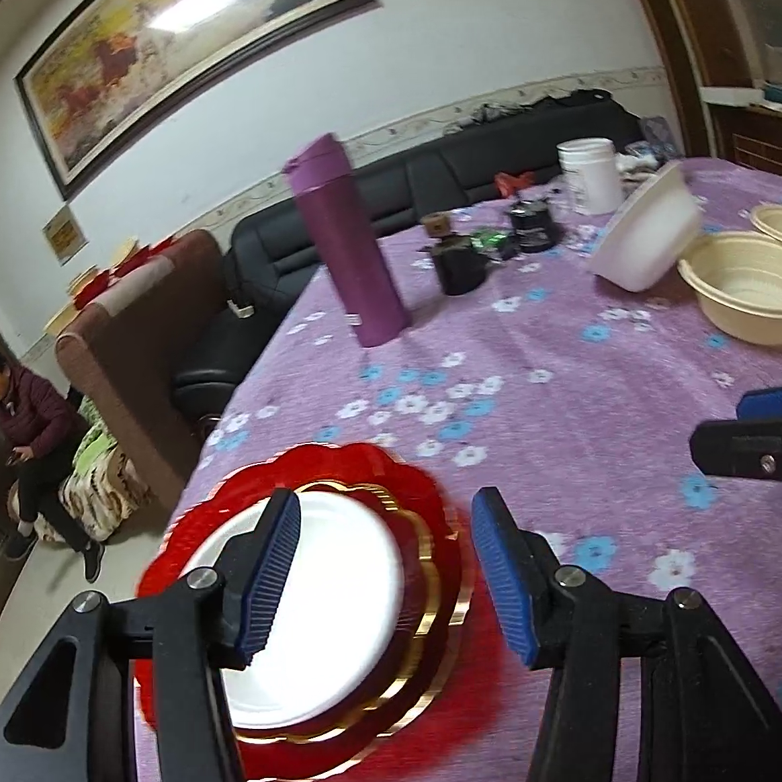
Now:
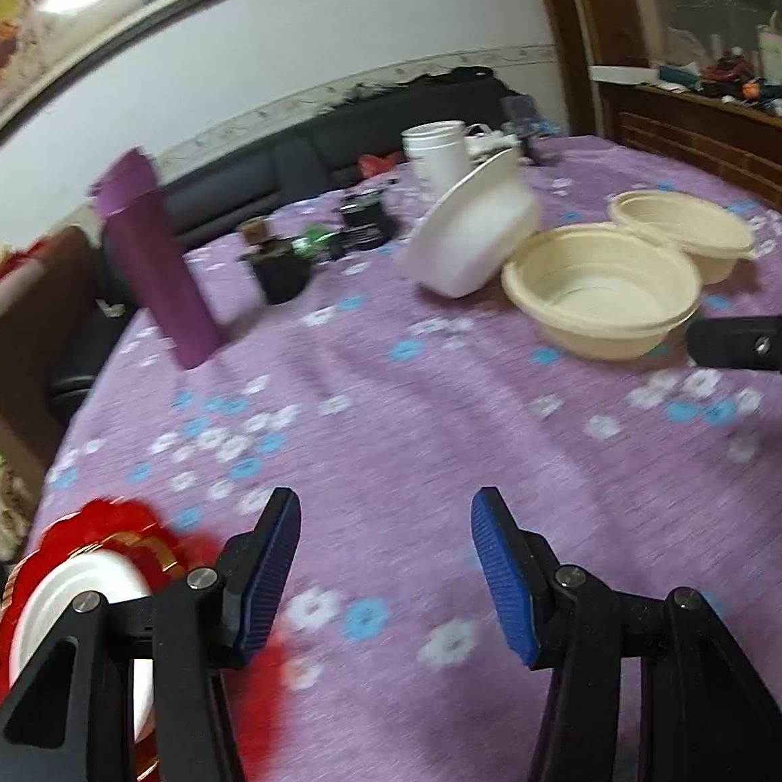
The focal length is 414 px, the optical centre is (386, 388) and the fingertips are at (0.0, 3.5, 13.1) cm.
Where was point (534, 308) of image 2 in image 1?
[712, 295]
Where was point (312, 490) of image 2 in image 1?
[525, 447]
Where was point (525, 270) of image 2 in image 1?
[693, 269]
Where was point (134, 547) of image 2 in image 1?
[349, 491]
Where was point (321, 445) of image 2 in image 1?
[530, 409]
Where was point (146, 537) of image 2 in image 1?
[359, 483]
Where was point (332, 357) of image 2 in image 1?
[527, 338]
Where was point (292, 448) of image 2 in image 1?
[502, 412]
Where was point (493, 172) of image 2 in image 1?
[669, 181]
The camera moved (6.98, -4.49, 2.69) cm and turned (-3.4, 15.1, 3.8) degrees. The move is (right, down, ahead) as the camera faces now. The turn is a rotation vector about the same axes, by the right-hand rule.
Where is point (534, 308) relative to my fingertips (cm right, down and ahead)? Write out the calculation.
Match in image 1: (712, 295)
Lens distortion: too large to triangulate
Depth by eye ≈ 24.4 cm
Right of the camera ≈ 9.3 cm
Down from the camera ≈ -5.0 cm
Offset = (right, down, depth) − fingertips = (9.3, -5.0, 24.4) − (0.0, 3.5, 13.1) = (9.3, -8.5, 11.3) cm
Would closing now pinch that exact spot? no
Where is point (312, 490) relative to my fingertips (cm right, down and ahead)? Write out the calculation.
Match in image 1: (525, 447)
Lens distortion: too large to triangulate
Depth by eye ≈ 24.7 cm
Right of the camera ≈ -4.6 cm
Down from the camera ≈ 6.3 cm
Offset = (right, down, depth) − fingertips = (-4.6, 6.3, 24.7) − (0.0, 3.5, 13.1) = (-4.6, 2.8, 11.6) cm
Would closing now pinch that exact spot? no
